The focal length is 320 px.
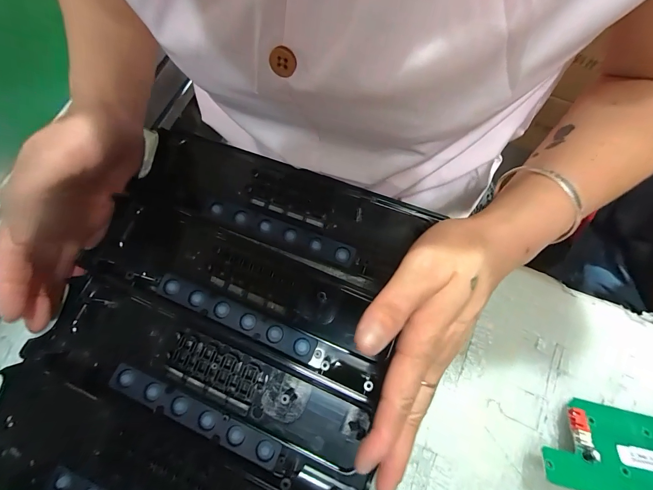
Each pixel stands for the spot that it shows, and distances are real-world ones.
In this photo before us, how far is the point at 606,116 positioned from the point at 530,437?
22.0cm

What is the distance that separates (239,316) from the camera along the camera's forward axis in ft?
0.785

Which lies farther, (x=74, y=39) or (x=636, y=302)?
(x=636, y=302)

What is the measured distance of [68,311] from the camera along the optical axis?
240 mm

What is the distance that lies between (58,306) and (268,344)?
15.8 centimetres

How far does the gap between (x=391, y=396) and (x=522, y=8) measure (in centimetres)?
17.3

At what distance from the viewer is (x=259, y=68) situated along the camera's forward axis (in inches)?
5.55

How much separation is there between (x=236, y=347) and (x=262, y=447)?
0.067m

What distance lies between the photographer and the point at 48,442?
0.715 ft

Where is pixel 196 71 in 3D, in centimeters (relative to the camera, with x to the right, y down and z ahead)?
(-6.8, -9.0, 16.7)

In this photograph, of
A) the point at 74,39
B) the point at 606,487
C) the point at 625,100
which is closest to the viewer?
the point at 606,487

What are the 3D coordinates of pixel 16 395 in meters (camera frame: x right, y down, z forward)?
(-0.213, 0.103, 0.221)

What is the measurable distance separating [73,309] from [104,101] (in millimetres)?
153

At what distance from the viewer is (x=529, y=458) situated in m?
0.211

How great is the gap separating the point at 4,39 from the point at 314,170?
91.9 centimetres

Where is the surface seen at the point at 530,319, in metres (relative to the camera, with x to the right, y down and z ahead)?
(0.150, 0.055, 0.236)

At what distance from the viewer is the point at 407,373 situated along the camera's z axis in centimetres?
17.1

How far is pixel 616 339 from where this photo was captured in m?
0.233

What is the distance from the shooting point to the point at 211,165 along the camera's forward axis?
27.6 cm

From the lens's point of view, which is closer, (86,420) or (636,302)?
(86,420)

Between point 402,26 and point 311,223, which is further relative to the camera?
point 311,223

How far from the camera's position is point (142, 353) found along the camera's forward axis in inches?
9.22

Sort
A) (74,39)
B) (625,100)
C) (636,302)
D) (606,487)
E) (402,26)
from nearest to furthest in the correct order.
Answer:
(402,26) → (606,487) → (625,100) → (74,39) → (636,302)
